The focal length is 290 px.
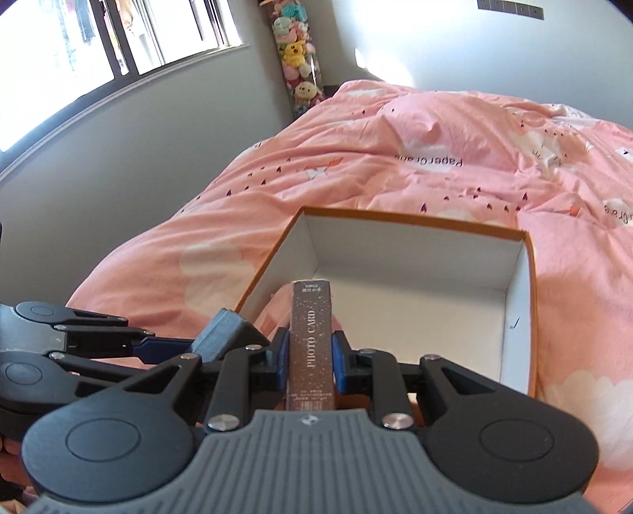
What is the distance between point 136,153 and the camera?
4.185 ft

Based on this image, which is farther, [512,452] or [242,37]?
[242,37]

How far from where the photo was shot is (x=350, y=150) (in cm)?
65.7

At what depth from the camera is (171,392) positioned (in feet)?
0.214

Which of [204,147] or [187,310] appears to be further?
[204,147]

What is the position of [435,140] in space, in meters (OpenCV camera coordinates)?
(0.297, -0.315, 0.635)

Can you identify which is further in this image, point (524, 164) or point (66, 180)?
point (66, 180)

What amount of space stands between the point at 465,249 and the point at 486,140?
0.456m

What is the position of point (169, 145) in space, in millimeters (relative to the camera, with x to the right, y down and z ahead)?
(-810, -700, 1425)

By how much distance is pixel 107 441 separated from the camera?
0.042m

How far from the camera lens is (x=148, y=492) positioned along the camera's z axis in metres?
0.034

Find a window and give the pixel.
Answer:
(59, 59)

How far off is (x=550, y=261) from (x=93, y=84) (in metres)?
1.855

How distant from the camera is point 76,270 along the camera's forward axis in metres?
1.134

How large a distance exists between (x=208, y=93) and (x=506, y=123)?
1634 millimetres

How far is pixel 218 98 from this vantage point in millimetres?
1583

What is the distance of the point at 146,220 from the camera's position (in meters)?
1.423

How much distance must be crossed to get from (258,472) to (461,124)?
0.794m
